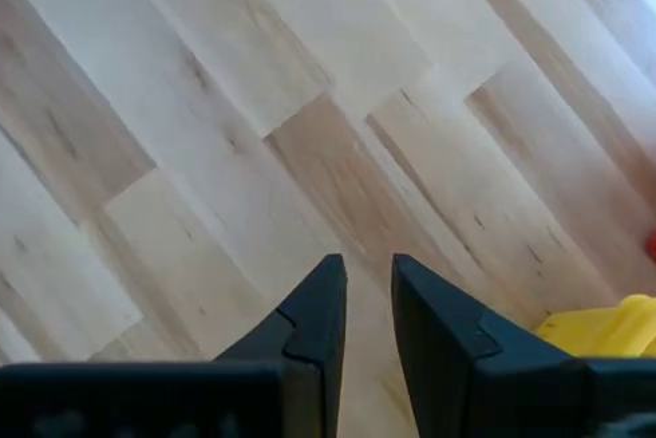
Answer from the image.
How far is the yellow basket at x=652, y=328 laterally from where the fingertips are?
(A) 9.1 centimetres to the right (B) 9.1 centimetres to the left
(A)
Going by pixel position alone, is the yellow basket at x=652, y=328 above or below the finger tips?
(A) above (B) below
(B)
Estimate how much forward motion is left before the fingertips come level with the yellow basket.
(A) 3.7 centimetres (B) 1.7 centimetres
(B)
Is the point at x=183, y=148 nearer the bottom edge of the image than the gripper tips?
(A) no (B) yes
(A)
